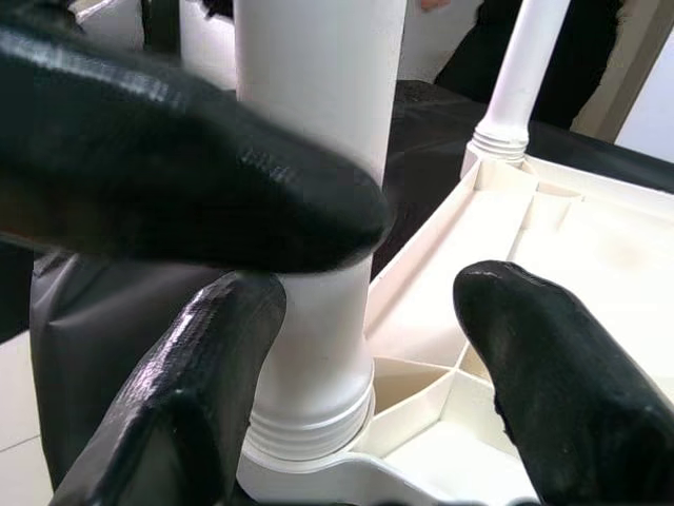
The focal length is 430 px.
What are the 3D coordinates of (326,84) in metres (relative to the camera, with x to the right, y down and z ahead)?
(-0.002, -0.032, 0.085)

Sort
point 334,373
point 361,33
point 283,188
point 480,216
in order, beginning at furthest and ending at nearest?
point 480,216, point 334,373, point 361,33, point 283,188

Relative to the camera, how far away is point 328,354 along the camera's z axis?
0.12 m

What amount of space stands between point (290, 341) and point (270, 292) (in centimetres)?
2.6

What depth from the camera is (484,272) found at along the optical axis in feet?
0.30

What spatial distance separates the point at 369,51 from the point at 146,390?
0.07m

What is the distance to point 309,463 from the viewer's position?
124 mm

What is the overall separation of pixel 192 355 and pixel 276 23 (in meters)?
0.06

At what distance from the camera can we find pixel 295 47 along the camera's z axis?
81mm

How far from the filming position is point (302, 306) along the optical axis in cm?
10.5

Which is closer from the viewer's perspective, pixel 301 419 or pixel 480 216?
pixel 301 419

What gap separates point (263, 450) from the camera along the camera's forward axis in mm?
125

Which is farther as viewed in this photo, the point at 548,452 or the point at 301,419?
the point at 301,419

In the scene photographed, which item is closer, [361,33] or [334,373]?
[361,33]

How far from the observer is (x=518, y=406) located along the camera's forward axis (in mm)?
75

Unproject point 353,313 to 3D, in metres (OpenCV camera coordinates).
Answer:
(0.004, 0.018, 0.114)

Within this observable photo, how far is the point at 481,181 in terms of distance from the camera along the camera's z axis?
0.34 metres

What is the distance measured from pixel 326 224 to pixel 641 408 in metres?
0.05

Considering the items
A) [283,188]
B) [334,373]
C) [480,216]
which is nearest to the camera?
[283,188]

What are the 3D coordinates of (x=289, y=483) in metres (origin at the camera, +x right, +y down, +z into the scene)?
(-0.014, 0.069, 0.125)

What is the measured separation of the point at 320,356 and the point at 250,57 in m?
0.07

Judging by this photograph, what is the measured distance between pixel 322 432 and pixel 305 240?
8.2 centimetres

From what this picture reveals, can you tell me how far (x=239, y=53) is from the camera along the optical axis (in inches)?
3.51
